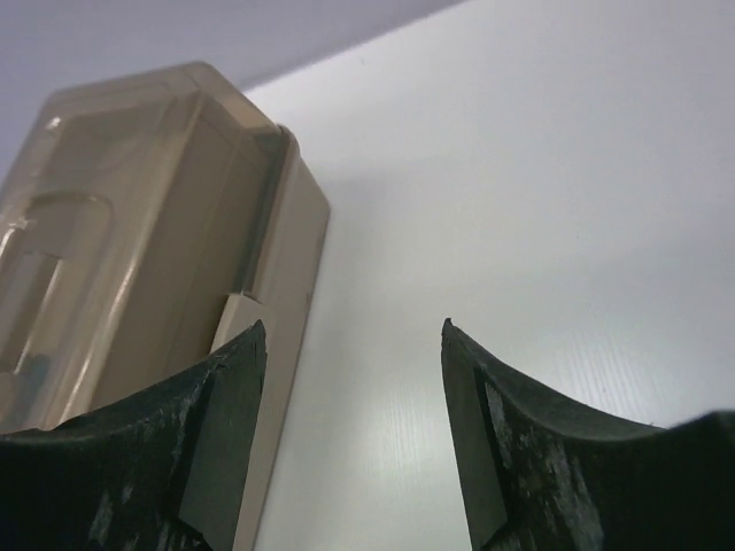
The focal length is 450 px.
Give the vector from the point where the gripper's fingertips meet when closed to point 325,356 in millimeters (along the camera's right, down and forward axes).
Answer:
(-37, 56, 285)

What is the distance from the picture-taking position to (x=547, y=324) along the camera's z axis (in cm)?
36.9

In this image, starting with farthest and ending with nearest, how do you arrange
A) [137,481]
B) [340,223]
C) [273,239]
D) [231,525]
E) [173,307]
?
1. [340,223]
2. [273,239]
3. [173,307]
4. [231,525]
5. [137,481]

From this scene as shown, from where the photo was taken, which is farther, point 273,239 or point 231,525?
point 273,239

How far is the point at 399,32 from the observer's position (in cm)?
57.4

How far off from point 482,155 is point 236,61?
0.370 meters

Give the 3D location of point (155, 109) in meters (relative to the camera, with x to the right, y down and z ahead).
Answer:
(-0.159, -0.125, 0.331)

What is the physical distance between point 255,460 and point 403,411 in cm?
13.2

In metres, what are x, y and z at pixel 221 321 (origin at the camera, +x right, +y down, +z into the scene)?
(-0.109, 0.032, 0.327)

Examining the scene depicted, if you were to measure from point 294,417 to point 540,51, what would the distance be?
45.7cm

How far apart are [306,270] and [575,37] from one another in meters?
0.374

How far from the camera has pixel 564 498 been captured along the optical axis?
5.7 centimetres

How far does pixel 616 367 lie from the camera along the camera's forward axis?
0.338 metres

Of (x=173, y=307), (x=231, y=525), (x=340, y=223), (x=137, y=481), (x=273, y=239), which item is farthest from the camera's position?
(x=340, y=223)

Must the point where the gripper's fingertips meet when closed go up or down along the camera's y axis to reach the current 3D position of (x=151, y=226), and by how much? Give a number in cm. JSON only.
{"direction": "up", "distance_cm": 5.3}

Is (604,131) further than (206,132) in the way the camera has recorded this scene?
Yes

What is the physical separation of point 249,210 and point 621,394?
319mm

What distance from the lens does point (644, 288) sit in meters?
0.351

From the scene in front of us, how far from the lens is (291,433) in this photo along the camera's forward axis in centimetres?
41.8

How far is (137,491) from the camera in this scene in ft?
0.222

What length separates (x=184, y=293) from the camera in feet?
1.012

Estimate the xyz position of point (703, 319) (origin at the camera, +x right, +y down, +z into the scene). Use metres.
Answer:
(0.245, 0.031, 0.328)

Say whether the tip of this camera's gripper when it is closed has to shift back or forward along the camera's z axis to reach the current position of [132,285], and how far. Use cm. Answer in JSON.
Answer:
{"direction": "forward", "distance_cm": 12.7}

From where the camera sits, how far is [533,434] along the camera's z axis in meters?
0.066

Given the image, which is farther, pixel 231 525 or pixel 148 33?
pixel 148 33

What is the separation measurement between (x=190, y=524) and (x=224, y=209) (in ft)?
0.932

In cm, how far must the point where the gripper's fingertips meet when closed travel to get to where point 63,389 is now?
21.1
